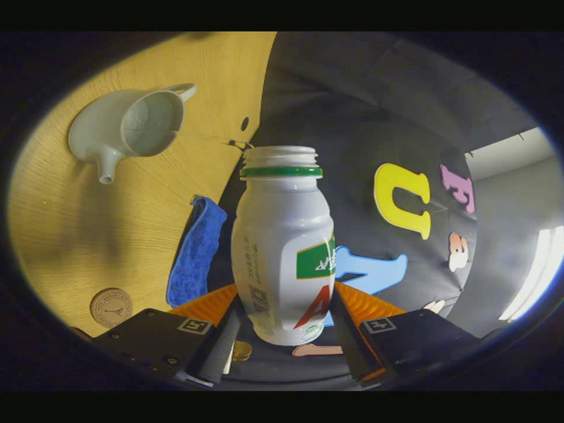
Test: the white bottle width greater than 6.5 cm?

No.

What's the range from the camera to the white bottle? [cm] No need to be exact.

8 cm.

